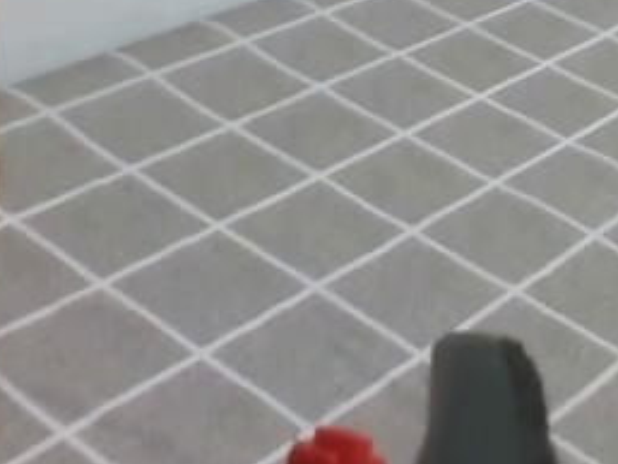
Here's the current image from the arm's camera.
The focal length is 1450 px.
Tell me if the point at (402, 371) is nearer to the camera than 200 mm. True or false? false
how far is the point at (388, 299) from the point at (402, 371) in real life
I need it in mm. 31 mm
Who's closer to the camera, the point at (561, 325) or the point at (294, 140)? the point at (561, 325)
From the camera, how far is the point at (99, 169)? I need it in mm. 449 mm
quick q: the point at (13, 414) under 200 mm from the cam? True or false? false
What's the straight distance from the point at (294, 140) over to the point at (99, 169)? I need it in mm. 69 mm
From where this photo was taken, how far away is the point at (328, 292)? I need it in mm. 415 mm
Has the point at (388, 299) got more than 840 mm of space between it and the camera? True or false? false
